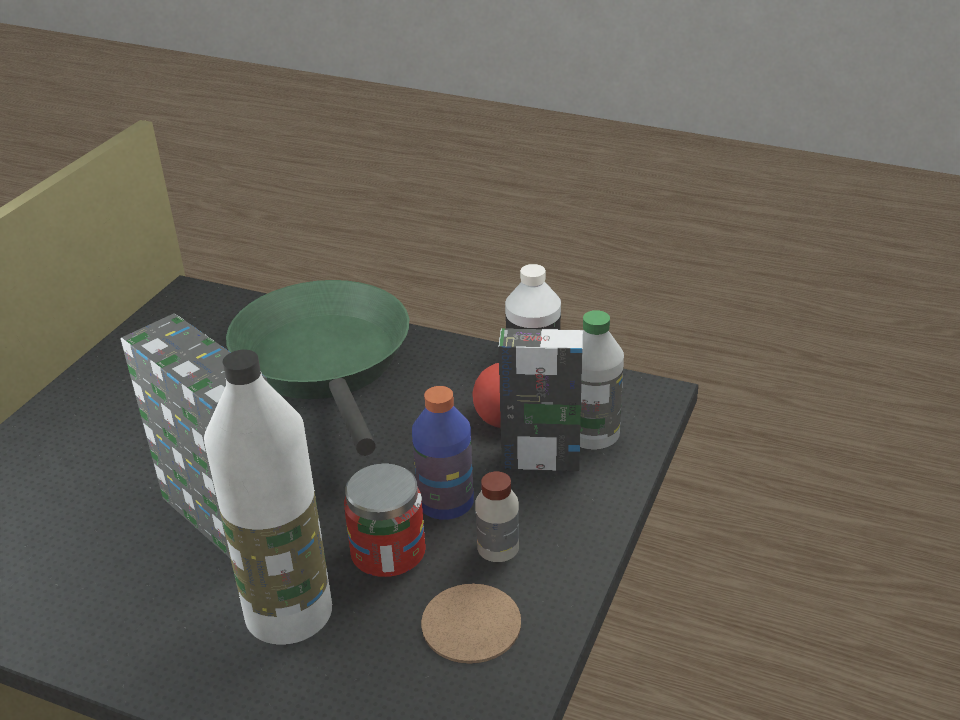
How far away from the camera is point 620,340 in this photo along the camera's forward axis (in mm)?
3140

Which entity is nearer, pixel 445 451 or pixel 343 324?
pixel 445 451

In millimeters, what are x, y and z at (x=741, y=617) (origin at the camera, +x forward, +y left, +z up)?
(2306, -541, -533)

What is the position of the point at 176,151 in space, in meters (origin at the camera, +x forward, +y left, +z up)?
(4.273, 1.164, 0.800)

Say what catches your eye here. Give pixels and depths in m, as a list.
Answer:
- box [540, 398]: 1.226 m

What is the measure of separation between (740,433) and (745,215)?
1.161 metres

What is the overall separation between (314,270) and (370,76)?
157.7cm

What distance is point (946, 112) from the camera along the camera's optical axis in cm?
380.5

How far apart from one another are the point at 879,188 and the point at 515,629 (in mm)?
3176

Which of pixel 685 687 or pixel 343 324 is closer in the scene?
pixel 343 324

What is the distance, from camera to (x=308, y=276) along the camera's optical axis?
11.421 ft

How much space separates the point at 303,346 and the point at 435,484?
1.280ft

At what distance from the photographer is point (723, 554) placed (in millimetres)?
2453

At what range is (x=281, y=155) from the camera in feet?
13.822

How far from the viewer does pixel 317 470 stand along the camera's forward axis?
4.264 feet

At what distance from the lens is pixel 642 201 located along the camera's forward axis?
12.523ft

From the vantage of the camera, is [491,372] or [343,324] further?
[343,324]

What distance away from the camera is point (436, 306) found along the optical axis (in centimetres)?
331.6
